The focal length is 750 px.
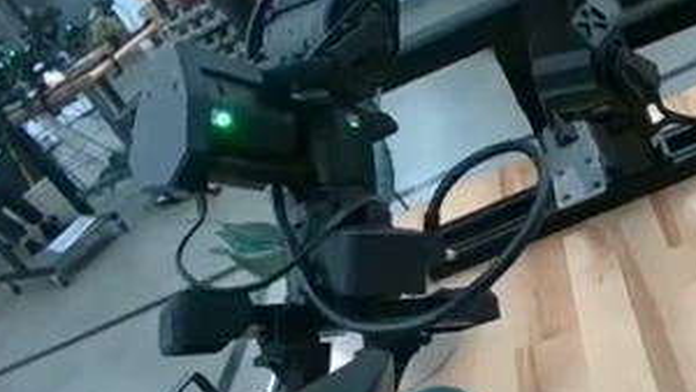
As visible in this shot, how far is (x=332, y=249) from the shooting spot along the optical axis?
0.404 m

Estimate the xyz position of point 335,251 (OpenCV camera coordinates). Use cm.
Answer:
(-0.5, 3.0, 40.3)

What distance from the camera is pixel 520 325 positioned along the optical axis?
2.178 feet

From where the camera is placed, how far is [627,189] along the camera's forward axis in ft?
2.379

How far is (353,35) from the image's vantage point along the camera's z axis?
431 mm

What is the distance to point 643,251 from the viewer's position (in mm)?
658

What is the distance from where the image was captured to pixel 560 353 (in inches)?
23.54

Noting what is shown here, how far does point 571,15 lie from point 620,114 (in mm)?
117

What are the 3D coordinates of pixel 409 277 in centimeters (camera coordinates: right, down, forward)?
(3.3, 4.3, 39.9)

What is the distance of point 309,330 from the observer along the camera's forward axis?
0.418 metres

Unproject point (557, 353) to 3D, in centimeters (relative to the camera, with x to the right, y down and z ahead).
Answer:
(17.4, 13.1, 59.8)

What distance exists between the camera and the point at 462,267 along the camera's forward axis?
806mm

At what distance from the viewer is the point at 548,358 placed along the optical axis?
1.978 ft
